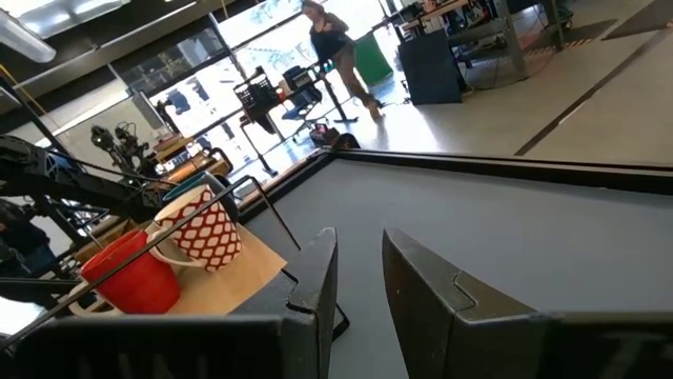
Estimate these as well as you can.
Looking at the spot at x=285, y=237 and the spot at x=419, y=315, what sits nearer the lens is the spot at x=419, y=315.
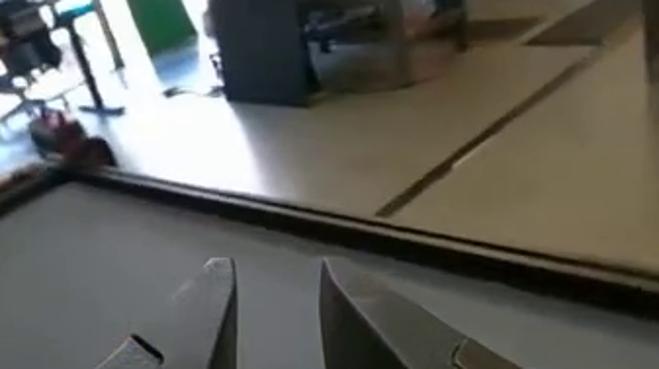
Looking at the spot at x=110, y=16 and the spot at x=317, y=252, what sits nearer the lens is the spot at x=317, y=252.
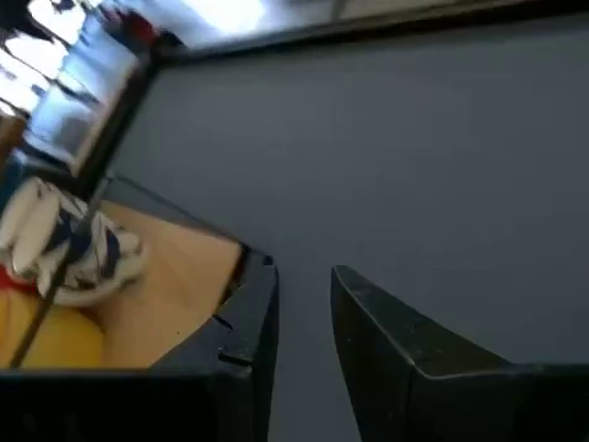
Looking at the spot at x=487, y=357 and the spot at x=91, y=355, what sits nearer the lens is the spot at x=487, y=357.
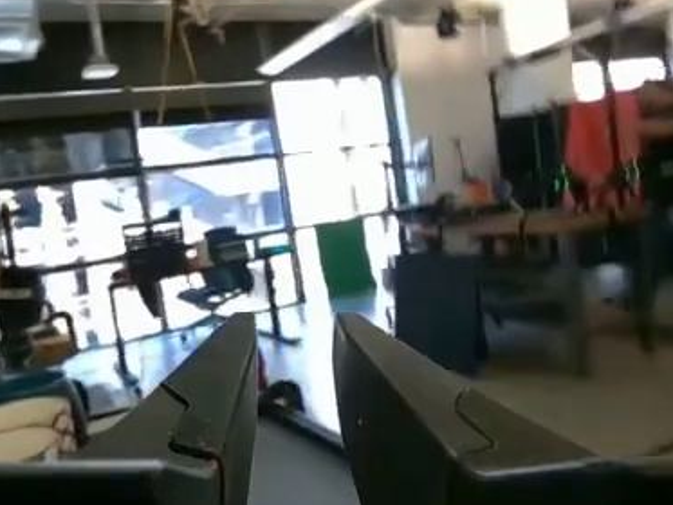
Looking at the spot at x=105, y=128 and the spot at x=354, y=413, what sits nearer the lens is the spot at x=354, y=413.
